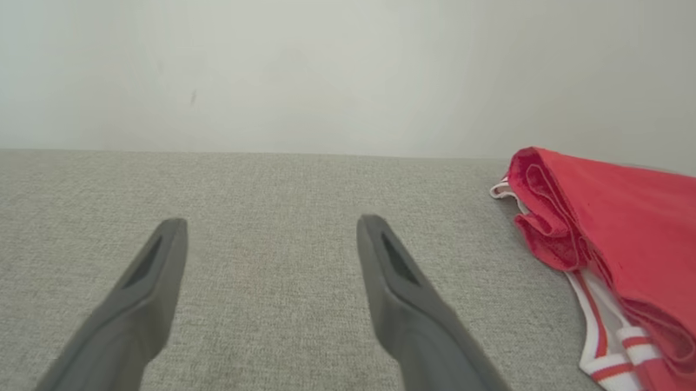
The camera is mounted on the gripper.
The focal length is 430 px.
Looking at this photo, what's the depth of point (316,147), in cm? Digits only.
50.3
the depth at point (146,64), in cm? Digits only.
45.2
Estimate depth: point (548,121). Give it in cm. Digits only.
49.7
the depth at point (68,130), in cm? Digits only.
48.3
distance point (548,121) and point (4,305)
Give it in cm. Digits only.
51.0
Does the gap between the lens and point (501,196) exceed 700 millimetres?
no
